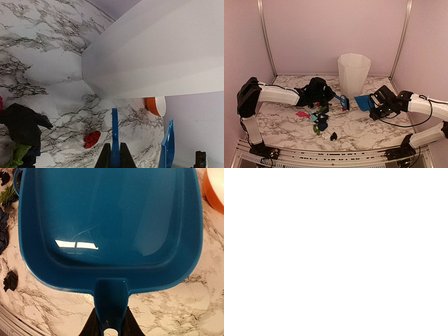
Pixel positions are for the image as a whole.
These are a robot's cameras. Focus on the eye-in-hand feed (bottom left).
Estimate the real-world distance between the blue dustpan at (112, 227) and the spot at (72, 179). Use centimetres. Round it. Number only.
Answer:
5
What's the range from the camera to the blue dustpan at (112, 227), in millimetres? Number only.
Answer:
80
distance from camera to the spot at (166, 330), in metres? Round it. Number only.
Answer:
0.18
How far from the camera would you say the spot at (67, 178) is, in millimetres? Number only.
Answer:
72
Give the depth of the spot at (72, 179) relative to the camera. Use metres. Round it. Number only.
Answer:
0.07
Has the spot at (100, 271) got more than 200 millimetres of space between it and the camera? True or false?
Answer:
False
